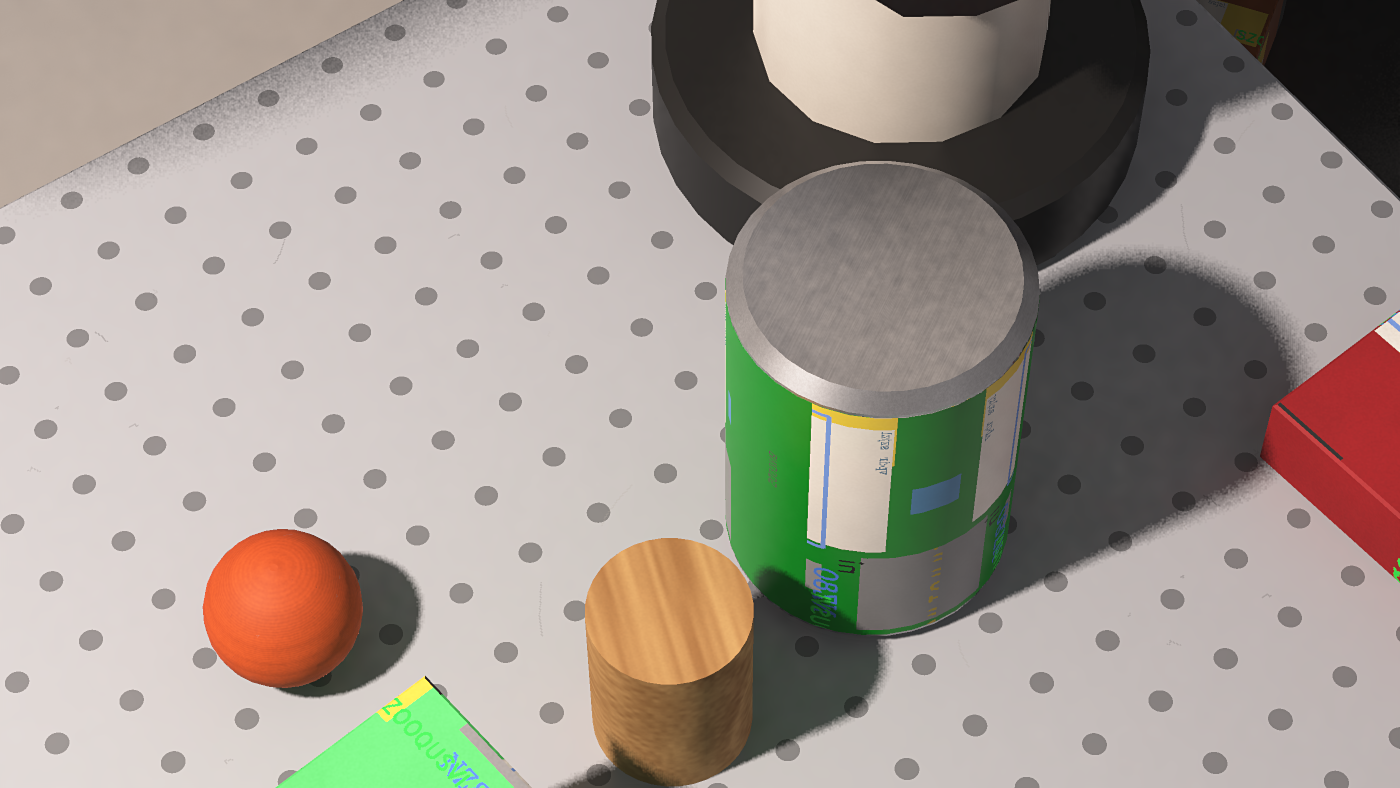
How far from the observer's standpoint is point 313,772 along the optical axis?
0.714 m

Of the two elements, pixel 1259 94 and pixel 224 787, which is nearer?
pixel 224 787

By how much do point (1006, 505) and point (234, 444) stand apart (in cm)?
20.8

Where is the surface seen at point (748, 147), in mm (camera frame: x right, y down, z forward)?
(13, -67, 871)

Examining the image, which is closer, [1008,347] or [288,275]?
[1008,347]

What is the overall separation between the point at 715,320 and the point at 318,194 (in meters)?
0.120

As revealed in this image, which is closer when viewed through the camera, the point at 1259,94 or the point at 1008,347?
the point at 1008,347

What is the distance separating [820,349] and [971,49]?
0.136 meters

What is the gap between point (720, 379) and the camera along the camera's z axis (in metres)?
0.872

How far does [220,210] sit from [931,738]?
25.5 cm

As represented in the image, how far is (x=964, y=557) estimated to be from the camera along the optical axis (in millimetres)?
804

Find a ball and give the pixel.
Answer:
(282, 608)

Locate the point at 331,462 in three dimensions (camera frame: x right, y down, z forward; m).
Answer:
(-0.098, 0.018, 0.858)

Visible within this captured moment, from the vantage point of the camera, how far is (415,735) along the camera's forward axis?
2.360ft

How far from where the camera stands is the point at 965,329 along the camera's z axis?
746mm

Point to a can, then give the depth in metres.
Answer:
[875,394], 0.737 metres

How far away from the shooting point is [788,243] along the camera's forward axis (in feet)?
2.494

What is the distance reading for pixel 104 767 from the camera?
2.649 feet

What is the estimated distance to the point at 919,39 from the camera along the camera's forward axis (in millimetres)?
837
